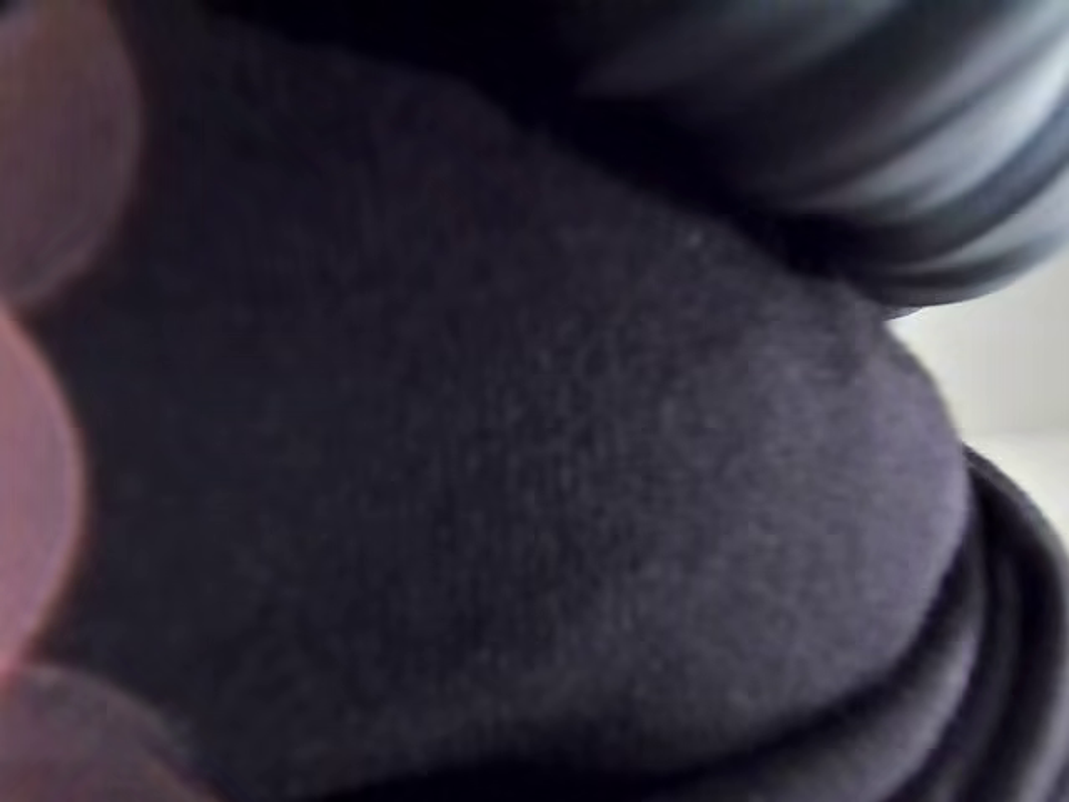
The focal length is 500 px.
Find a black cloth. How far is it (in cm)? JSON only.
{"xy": [506, 488], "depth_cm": 5.4}
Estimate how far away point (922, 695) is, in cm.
6.5
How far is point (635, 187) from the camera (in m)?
0.061
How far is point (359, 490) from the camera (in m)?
0.052
